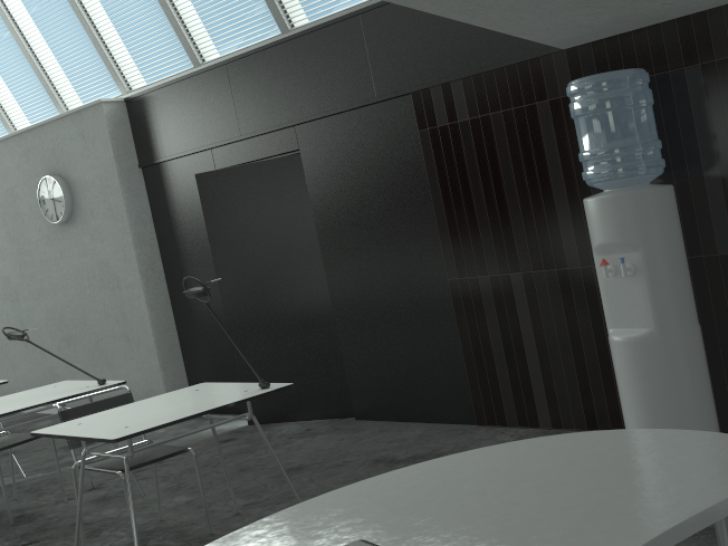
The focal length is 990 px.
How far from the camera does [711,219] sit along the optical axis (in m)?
4.52

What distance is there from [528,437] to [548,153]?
1538 millimetres

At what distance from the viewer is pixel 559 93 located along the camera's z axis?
499cm

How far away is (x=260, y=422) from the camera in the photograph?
277 inches

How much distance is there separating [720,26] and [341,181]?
8.67 ft

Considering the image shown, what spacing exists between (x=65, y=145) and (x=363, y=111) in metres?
3.25

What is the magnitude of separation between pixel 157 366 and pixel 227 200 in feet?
5.56

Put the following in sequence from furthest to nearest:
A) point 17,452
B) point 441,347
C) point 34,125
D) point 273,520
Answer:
point 34,125 > point 17,452 > point 441,347 > point 273,520

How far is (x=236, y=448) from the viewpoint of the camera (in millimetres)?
6387

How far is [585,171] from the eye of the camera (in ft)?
14.7

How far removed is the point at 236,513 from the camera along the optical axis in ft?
16.0

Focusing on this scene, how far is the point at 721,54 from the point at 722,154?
1.47ft

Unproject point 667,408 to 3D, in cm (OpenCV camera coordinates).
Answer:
(135, 60, 437)

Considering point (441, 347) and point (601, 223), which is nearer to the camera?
point (601, 223)

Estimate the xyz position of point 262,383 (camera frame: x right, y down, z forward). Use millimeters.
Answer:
(-439, 482, 4353)

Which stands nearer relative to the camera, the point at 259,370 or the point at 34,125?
the point at 259,370

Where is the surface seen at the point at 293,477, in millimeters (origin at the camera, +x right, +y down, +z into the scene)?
(-382, 1105, 5395)

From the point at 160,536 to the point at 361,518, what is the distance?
303 cm

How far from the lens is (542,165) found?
5.14m

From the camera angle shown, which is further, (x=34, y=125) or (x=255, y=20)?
(x=34, y=125)

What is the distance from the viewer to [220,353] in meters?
7.56

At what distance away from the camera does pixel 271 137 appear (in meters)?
6.67

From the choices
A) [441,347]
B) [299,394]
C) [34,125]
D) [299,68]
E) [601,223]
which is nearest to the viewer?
[601,223]
